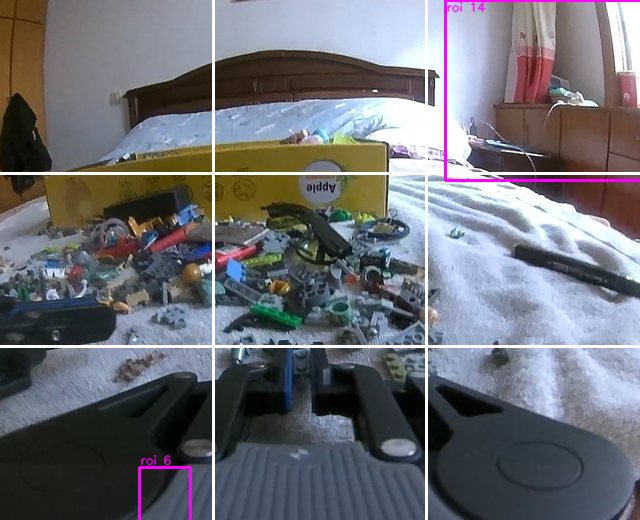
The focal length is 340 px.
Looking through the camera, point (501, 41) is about one hundred eighty-four centimetres away.
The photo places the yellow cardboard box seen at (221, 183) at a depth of forty centimetres.
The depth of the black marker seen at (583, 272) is twenty-three centimetres.
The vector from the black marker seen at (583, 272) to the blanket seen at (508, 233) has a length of eleven centimetres.
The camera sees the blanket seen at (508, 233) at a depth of thirty-three centimetres.
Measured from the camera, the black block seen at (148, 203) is thirty-three centimetres away.
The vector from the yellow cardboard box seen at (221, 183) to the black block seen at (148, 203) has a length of ten centimetres.
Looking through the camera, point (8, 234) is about forty-four centimetres away.
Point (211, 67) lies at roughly one hundred ninety-three centimetres from the camera.
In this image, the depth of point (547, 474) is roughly four centimetres.
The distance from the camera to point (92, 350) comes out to seventeen centimetres.
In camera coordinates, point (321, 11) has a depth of one hundred eighty-three centimetres.
